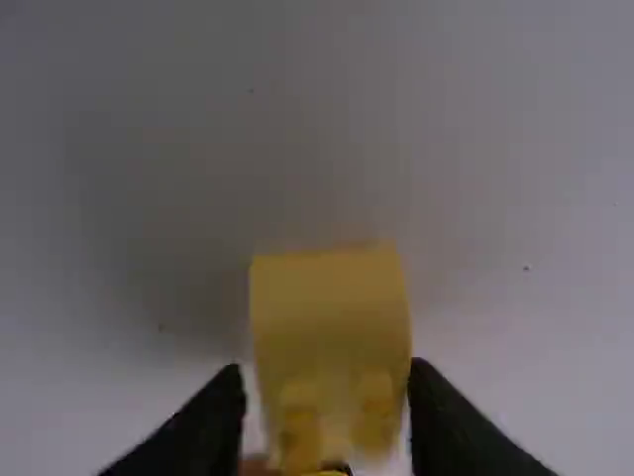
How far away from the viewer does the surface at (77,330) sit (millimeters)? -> Around 90 mm.
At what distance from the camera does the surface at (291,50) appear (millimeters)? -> Around 61 mm.
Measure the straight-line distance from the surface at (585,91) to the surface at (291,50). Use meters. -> Around 0.058 m.
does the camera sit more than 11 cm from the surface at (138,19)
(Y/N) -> N.
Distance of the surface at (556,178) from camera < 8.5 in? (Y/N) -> Y.
